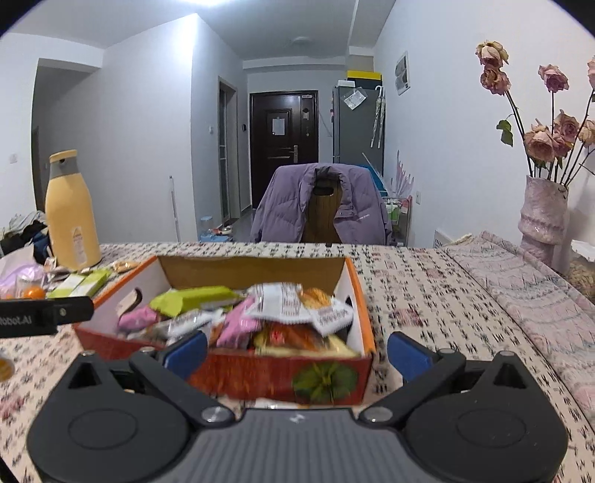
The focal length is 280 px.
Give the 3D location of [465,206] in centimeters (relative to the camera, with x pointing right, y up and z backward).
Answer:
(77.4, 29.1, -109.3)

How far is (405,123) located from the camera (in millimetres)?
1901

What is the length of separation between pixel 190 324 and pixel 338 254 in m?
0.42

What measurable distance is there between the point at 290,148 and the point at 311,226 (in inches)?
145.02

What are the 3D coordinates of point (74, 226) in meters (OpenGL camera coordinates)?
(-0.543, 0.103, -0.505)

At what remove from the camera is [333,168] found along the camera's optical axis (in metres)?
1.12

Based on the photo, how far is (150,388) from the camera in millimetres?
66

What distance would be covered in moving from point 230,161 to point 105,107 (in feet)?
6.53

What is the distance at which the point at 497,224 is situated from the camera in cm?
83.6

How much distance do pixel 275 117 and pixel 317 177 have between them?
12.379 feet

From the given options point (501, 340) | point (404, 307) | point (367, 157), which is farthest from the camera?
point (367, 157)

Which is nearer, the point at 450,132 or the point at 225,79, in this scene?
the point at 450,132

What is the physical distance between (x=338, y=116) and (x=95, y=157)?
2.86 m

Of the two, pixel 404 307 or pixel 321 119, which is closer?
pixel 404 307

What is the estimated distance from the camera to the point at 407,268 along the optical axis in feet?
1.82

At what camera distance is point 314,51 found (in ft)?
10.58

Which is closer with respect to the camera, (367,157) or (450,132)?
(450,132)

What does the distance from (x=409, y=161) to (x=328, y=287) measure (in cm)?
188.9

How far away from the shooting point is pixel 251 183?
466.6 cm

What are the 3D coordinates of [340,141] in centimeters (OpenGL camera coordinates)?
(46.3, 138.6, -276.8)

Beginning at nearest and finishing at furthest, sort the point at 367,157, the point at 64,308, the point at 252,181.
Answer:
the point at 64,308, the point at 367,157, the point at 252,181

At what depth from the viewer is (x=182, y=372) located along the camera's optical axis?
0.10 meters

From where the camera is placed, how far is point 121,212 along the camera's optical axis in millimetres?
2701
